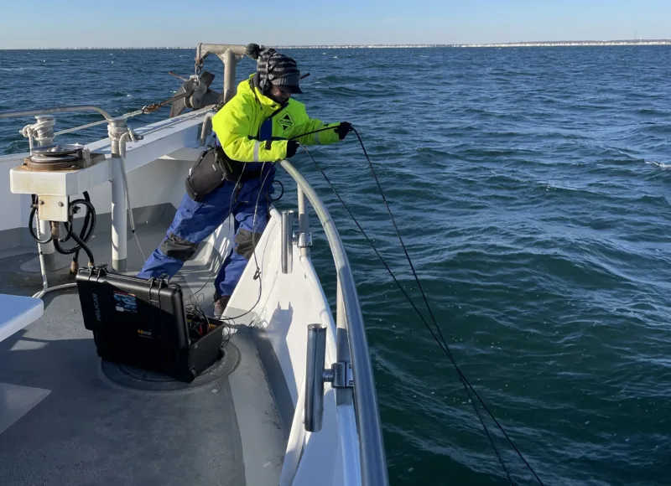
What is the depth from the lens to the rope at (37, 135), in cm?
418.0
